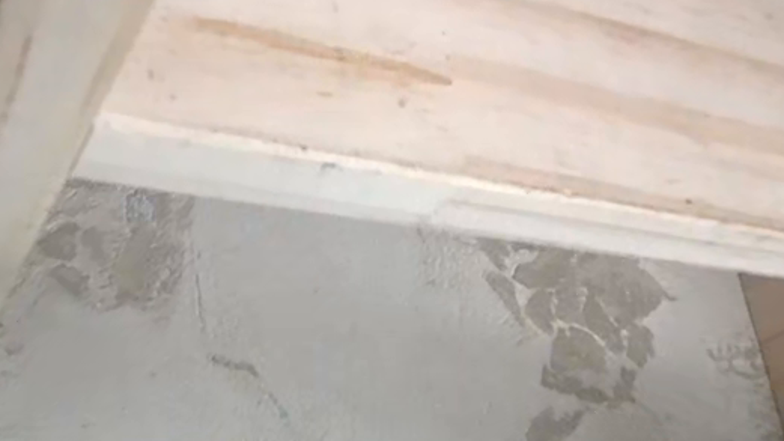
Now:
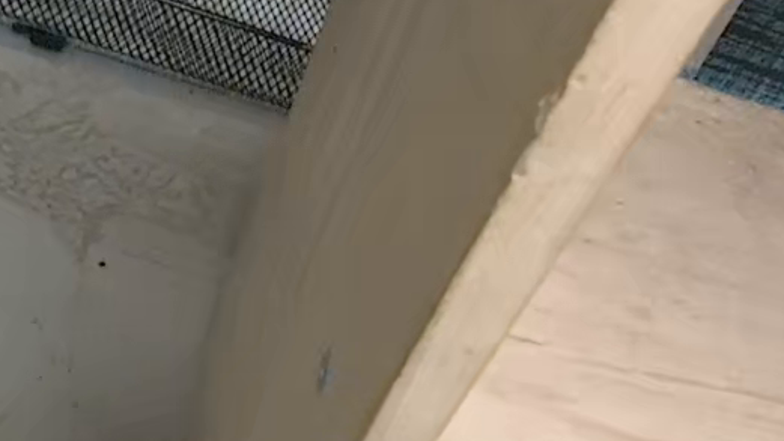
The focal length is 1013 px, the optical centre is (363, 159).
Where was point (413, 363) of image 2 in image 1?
out of view
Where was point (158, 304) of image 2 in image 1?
out of view
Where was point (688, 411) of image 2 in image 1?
out of view
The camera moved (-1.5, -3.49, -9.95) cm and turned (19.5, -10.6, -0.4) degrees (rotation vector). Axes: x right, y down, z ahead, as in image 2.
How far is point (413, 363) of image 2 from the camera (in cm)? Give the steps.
Same point in image 1: out of view, so can't triangulate
Depth ≈ 18.4 cm
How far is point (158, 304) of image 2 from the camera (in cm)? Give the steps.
Same point in image 1: out of view, so can't triangulate
Depth ≈ 50.8 cm
